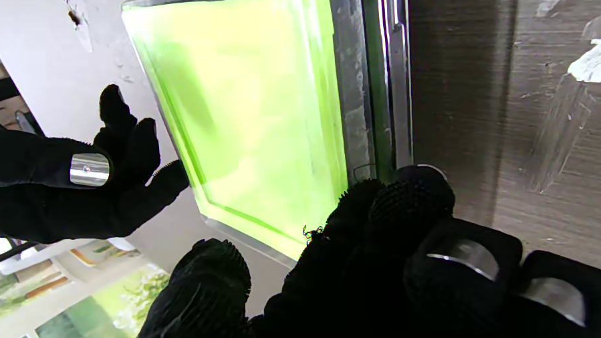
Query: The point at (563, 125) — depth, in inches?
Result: 5.0
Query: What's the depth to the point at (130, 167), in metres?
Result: 0.227
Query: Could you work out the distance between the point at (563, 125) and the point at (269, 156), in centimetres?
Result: 12.6
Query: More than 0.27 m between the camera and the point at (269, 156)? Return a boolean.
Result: false
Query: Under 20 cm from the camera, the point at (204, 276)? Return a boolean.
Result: true
